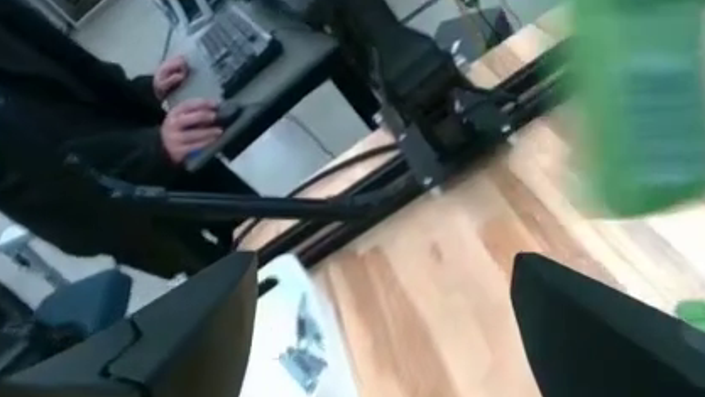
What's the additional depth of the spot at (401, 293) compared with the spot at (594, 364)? 51.9 centimetres
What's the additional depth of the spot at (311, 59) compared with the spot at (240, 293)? 88.5 centimetres
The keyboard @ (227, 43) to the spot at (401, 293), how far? 82.6 centimetres
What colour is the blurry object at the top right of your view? Green
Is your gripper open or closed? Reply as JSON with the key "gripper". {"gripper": "open"}
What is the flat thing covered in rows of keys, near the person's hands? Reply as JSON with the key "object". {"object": "keyboard"}
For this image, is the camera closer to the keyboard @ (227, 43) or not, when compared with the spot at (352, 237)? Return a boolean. False
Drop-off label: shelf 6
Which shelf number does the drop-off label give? Shelf 6
